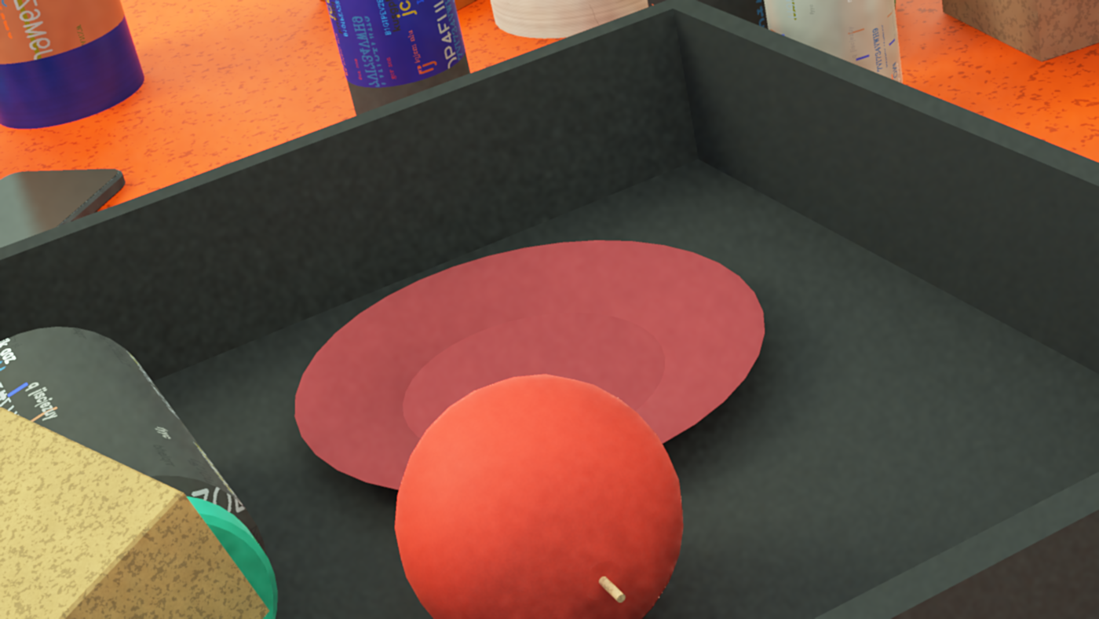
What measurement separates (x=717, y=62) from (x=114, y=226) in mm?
257

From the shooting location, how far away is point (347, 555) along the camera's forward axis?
60.9 cm

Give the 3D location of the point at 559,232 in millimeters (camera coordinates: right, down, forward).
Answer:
(4, -33, 791)

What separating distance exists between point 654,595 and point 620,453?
0.147ft

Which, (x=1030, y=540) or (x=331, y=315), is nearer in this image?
(x=1030, y=540)

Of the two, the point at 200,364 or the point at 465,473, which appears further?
the point at 200,364

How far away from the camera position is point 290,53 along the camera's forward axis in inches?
42.18

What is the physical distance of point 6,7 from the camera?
100.7cm

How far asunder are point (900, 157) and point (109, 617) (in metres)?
0.36

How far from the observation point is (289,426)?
0.69 m

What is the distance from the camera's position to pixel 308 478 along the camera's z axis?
656 mm

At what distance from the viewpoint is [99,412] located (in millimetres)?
573

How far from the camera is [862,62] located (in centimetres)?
79.6

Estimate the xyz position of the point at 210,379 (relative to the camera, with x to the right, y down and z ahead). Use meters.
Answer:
(-0.135, 0.028, 0.735)

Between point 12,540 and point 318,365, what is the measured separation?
10.01 inches

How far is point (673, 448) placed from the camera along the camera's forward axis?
2.060ft

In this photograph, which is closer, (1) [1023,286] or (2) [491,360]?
(1) [1023,286]

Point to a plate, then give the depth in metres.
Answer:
[525,324], 0.716 metres
